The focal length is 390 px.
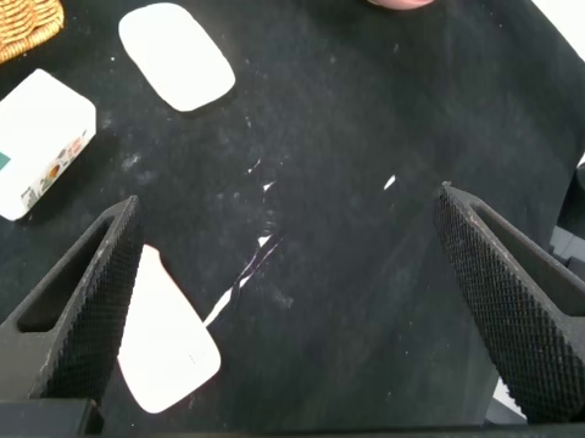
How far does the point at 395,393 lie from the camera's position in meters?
0.314

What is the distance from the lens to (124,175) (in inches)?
10.41

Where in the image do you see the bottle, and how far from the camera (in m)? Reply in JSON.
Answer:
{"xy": [167, 347], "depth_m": 0.229}

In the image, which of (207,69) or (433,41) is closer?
(207,69)

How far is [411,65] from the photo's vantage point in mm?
453

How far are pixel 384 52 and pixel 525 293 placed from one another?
0.410m

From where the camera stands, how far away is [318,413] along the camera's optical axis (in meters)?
0.278

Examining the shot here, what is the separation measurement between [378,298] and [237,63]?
0.769 feet

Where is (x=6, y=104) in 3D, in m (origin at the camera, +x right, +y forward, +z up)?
(-0.162, 0.207, 0.065)

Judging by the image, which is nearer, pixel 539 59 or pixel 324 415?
pixel 324 415

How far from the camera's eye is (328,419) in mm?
281

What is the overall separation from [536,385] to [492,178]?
420 mm

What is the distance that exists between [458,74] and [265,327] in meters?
0.393

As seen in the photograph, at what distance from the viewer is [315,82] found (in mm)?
376

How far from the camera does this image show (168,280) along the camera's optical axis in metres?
0.244

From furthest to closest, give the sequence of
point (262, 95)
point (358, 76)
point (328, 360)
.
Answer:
1. point (358, 76)
2. point (262, 95)
3. point (328, 360)

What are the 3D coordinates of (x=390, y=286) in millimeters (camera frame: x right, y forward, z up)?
(82, 342, -57)

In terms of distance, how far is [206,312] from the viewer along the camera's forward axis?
26.2cm
